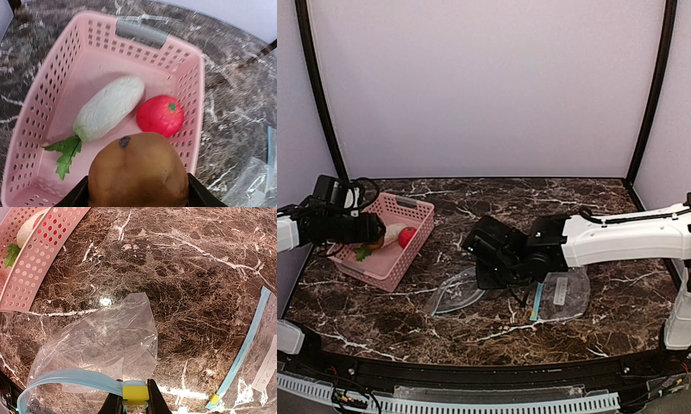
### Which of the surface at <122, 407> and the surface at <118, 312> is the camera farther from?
The surface at <118, 312>.

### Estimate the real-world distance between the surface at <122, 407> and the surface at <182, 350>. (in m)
0.144 metres.

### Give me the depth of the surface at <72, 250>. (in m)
0.245 metres.

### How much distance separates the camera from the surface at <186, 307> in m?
0.193 metres.

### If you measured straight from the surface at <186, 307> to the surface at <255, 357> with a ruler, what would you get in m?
0.134 metres.

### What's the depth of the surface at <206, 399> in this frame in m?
0.170 metres.

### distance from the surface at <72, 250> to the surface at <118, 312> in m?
0.151 metres.

